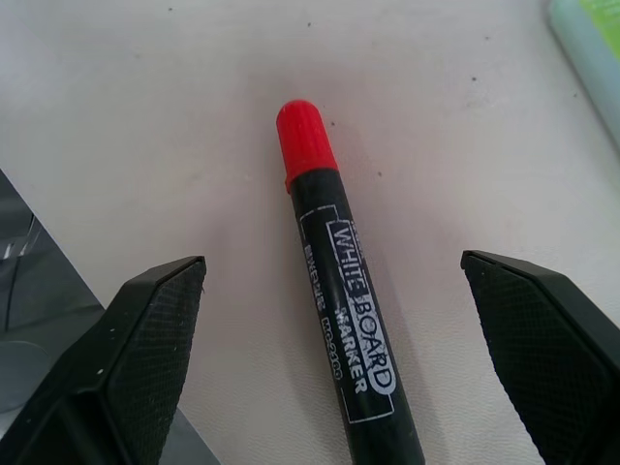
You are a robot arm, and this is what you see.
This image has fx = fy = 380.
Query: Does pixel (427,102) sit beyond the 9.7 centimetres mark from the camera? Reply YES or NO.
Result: YES
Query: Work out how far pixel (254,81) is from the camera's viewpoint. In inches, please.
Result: approximately 6.7 inches
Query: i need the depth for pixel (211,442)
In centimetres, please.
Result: approximately 11.1 centimetres
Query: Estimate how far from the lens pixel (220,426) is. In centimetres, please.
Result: approximately 11.4 centimetres
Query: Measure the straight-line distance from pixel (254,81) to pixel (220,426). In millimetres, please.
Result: approximately 138 millimetres
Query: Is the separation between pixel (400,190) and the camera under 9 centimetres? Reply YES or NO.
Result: NO
